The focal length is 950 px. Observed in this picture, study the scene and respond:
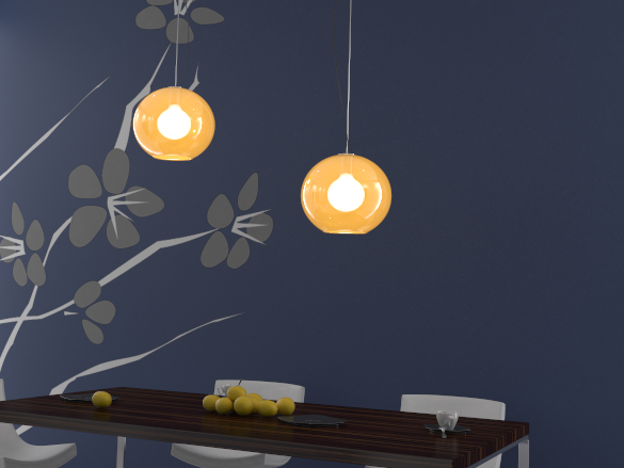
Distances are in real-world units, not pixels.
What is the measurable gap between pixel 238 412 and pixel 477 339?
1729mm

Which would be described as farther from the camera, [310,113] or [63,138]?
[63,138]

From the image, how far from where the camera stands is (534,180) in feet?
16.3

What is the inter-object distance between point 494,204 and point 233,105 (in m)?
1.73

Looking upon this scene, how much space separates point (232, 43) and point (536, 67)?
1.86 metres

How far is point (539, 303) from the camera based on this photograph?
492 cm

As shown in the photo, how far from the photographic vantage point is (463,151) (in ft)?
16.9

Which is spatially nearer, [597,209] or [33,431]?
[597,209]

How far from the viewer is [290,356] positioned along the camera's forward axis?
216 inches

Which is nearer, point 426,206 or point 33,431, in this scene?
point 426,206

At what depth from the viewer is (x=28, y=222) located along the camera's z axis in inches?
250

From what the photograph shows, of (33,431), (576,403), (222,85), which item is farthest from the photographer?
(33,431)

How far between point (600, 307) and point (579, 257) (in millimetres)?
268

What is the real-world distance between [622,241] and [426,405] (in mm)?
1270

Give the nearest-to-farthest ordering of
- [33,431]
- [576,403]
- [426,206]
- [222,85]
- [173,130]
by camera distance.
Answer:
[173,130] → [576,403] → [426,206] → [222,85] → [33,431]

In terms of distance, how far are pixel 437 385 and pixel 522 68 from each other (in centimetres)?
174

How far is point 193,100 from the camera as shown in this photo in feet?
13.1

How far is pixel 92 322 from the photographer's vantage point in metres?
6.07

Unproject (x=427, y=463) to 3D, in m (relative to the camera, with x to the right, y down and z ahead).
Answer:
(0.36, 0.71, 2.96)

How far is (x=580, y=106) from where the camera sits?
4911 millimetres

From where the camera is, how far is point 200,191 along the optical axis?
19.1ft

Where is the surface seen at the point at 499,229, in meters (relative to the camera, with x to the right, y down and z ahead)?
(0.98, -0.02, 5.03)

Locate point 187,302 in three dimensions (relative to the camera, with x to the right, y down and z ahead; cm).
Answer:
(-77, 42, 579)
